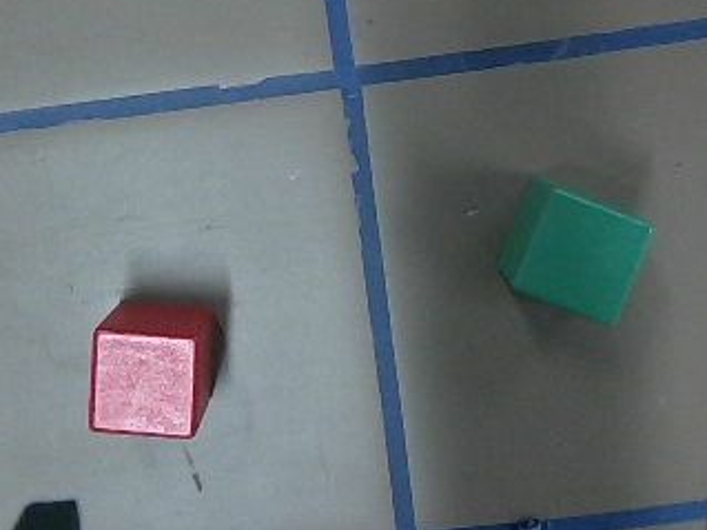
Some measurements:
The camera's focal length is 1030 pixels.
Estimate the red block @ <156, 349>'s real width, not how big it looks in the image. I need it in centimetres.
I'd say 5.6 centimetres.
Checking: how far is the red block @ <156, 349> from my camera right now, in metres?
It's about 0.462 metres away.
